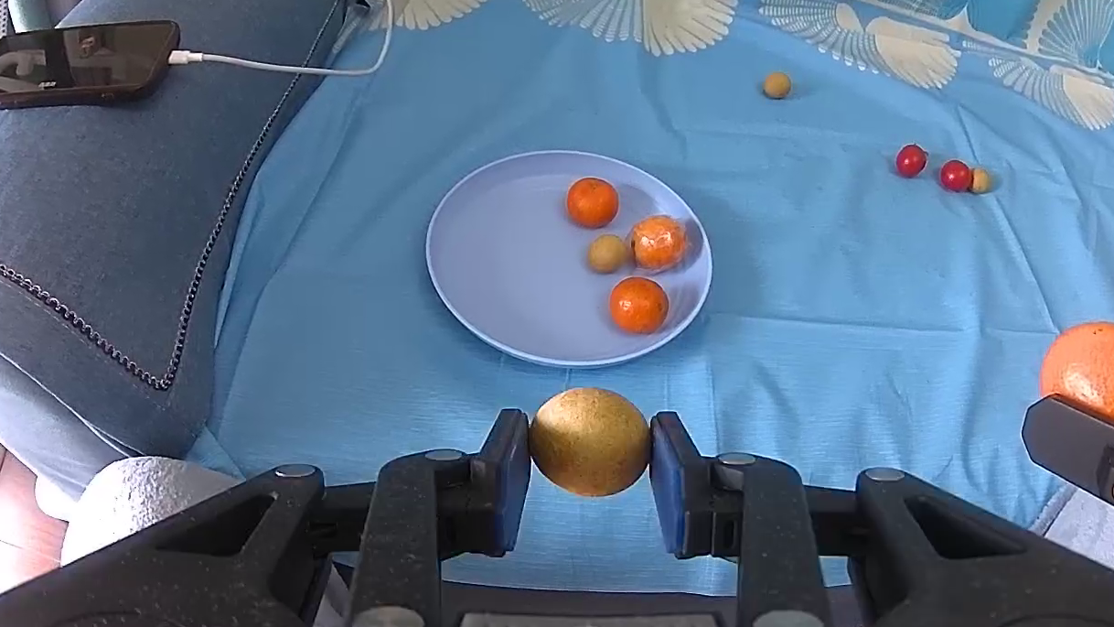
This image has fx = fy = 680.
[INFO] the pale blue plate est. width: 7.9 inches
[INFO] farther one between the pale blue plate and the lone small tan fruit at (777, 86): the lone small tan fruit
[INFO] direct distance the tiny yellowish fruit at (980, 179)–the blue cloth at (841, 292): 9.2 inches
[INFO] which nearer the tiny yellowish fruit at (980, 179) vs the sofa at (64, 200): the sofa
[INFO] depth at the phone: 12.8 inches
